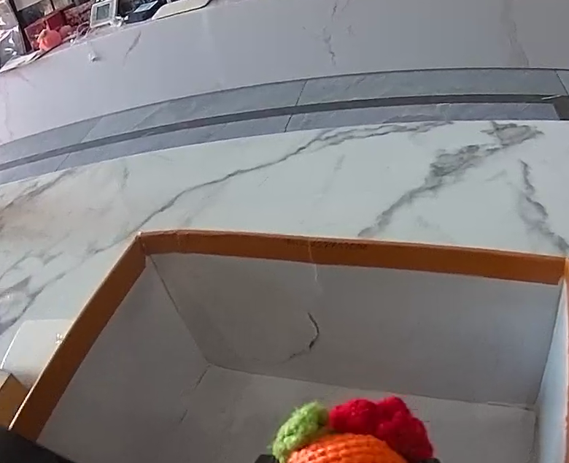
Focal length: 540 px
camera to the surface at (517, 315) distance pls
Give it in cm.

23.0 cm.

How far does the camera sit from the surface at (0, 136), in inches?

83.8 in.

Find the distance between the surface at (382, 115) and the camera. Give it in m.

1.463 m.

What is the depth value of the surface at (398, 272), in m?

0.239 m.

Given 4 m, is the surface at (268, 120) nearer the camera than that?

Yes.

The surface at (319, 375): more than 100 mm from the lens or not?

Yes.

